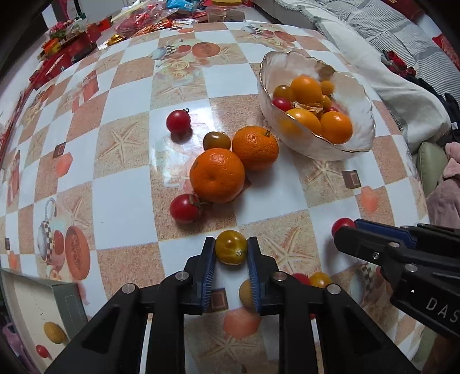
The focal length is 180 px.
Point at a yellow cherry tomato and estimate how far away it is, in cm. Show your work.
Location: (231, 247)
Edge pixels: (231, 230), (231, 265)
Span in the image = 265 − 230 = 35 px
True span ≈ 2.5 cm
Depth = focal length × true span ÷ span in the image = 180 × 2.5 ÷ 35 = 12.9 cm
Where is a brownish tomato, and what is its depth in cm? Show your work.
Location: (216, 140)
Edge pixels: (202, 141), (230, 140)
Span in the image = √((230 − 202)² + (141 − 140)²) = 28 px
True span ≈ 2.2 cm
Depth = focal length × true span ÷ span in the image = 180 × 2.2 ÷ 28 = 14.1 cm
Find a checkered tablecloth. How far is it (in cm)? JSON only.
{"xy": [121, 201], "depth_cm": 13.2}
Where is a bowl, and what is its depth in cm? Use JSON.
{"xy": [359, 138], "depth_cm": 13.8}
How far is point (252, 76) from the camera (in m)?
0.182
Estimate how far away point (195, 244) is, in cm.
13.0
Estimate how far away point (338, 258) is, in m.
0.135
